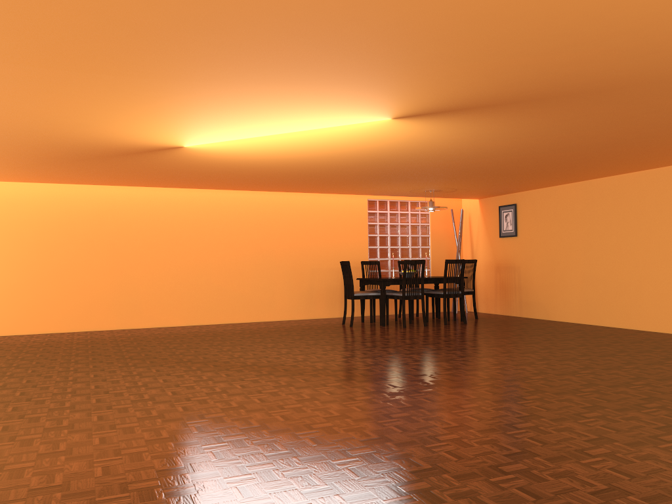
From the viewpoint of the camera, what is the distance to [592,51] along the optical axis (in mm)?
2660

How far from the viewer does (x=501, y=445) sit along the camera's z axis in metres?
2.40

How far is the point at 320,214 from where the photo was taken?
8246 mm

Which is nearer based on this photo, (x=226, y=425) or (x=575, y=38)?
(x=575, y=38)

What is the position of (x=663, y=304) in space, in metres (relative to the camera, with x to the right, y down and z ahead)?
(3.39, 0.54, 6.03)

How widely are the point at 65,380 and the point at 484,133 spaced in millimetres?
3441

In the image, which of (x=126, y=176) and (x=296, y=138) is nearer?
(x=296, y=138)

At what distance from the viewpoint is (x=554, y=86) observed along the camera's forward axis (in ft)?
10.4

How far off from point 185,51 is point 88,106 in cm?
117

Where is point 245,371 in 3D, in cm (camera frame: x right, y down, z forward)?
(-65, 86, 417)

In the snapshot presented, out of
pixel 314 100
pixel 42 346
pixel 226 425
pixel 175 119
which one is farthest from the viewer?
pixel 42 346

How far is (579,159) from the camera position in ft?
18.1

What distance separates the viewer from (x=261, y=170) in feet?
19.1

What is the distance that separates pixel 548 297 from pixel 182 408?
5.67 m

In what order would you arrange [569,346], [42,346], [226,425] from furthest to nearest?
[42,346], [569,346], [226,425]

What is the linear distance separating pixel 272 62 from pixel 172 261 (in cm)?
512

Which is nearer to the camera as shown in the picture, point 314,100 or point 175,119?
point 314,100

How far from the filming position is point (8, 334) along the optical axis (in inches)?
263

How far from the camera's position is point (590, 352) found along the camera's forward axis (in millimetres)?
4832

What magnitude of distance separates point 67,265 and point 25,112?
3768mm

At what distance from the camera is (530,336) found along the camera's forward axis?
586 cm

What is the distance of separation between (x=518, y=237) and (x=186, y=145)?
5096 mm

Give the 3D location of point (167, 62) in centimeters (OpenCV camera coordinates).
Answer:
(-79, -89, 272)
